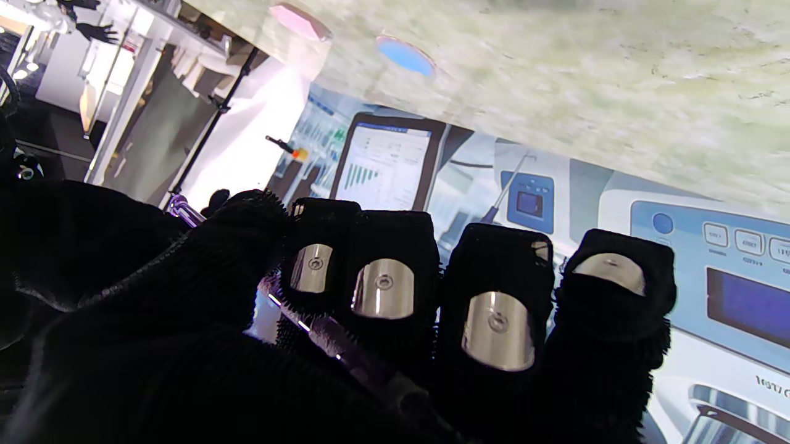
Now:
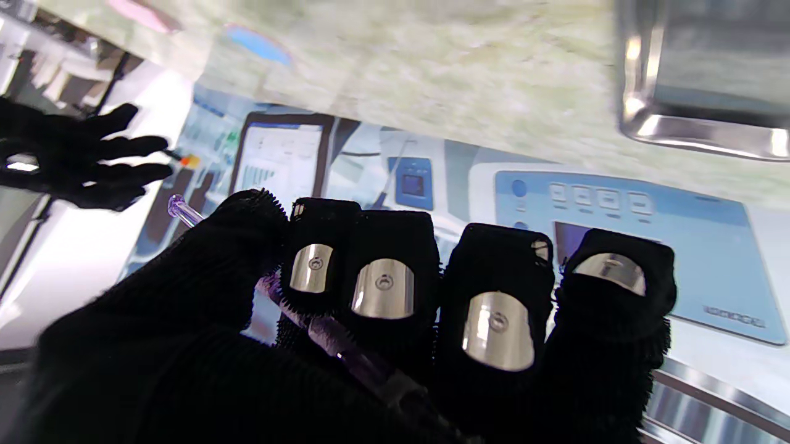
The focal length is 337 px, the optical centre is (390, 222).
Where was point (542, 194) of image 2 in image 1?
[693, 234]
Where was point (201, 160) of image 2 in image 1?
[309, 154]
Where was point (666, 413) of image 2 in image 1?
out of view
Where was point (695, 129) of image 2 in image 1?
out of view
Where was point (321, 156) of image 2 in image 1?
[428, 162]
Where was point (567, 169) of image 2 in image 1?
[732, 210]
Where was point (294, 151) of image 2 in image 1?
[401, 154]
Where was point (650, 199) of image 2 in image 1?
out of view
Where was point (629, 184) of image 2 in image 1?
out of view
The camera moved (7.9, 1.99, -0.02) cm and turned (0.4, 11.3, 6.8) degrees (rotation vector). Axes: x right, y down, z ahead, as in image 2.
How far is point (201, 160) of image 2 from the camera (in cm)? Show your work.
Same point in image 1: (309, 154)
Lens distortion: small
Corrected for the turn = (309, 154) rotated by (-0.4, -11.3, -6.8) degrees = (226, 166)
Parallax in x = 226 − 201 = 25 px
Pixels from centre = 226 − 390 = -164 px
Depth = (focal length × move right − pixels from centre × move ahead) / parallax = (337 × 7.9 − (-164) × (-0.02)) / 25 = (2662.3 − 3.28) / 25 = 2659.02 / 25 = 106.4 cm
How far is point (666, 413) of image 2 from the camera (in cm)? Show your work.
Same point in image 1: out of view, so can't triangulate
Estimated depth ≈ 41.3 cm
